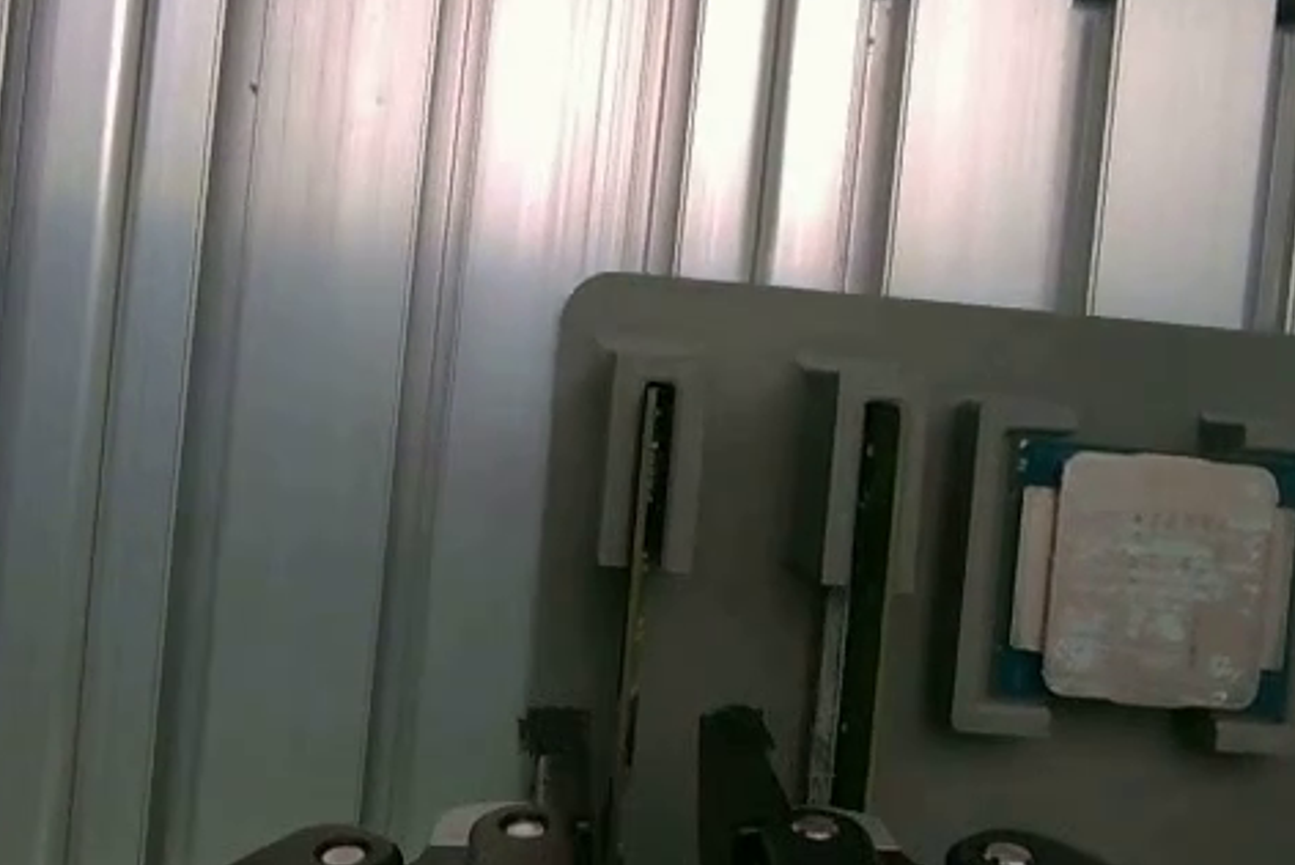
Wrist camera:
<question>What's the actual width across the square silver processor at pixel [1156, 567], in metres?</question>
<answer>That'd be about 0.048 metres.</answer>
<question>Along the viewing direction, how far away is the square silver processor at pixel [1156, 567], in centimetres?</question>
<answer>That's 18.4 centimetres.</answer>
